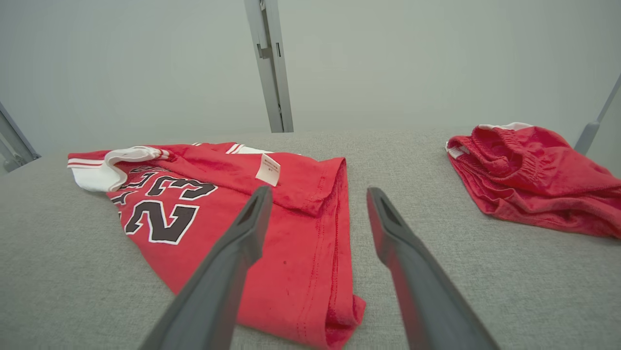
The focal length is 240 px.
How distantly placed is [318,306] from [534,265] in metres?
0.185

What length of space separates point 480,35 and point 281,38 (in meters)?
0.518

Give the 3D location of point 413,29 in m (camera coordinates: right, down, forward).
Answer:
(0.264, -0.374, 0.610)

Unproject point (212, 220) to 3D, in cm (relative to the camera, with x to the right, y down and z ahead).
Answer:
(-9.6, 4.5, 23.6)

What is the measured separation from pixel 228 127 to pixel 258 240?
2.501ft

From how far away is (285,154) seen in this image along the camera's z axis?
32.6 centimetres

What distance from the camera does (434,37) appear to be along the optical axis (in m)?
0.616

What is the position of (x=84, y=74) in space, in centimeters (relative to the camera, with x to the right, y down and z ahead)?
(-69.8, -31.0, 71.0)

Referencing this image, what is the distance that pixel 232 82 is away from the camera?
0.710 meters

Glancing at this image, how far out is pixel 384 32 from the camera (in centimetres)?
61.9

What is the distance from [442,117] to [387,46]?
0.888 feet

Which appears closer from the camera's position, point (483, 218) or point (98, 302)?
point (98, 302)

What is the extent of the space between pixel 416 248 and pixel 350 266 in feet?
0.449

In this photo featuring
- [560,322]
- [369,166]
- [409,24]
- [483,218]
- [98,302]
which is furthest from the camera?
[409,24]

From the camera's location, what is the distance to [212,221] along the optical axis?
234 millimetres

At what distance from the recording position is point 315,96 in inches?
28.35

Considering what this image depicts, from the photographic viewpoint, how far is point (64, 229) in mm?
275

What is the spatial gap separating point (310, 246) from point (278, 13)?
0.627 m

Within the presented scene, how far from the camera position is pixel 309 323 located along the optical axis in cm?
15.0

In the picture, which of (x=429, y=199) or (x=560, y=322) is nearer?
(x=560, y=322)

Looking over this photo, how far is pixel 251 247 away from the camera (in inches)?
3.25

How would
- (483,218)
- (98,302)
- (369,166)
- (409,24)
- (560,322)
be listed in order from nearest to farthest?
(560,322) → (98,302) → (483,218) → (369,166) → (409,24)

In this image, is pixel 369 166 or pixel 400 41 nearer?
pixel 369 166
